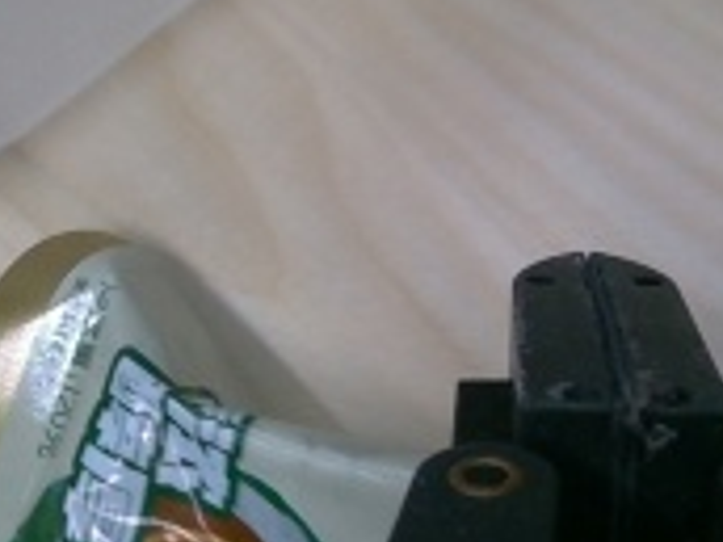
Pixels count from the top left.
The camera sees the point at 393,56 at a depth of 5.9 inches.
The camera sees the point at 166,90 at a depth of 6.2 inches.
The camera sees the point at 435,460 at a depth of 2.9 inches.
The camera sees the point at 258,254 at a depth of 5.7 inches.
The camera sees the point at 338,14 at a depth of 6.1 inches.
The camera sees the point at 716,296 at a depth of 5.0 inches.
